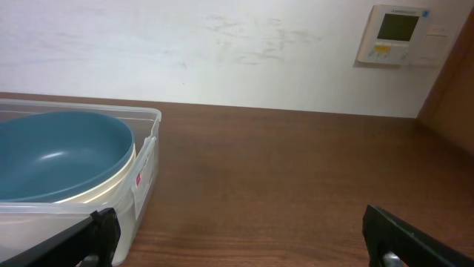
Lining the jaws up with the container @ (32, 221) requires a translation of 16.4 cm left and 7.4 cm down.
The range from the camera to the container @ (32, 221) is 19.2 cm.
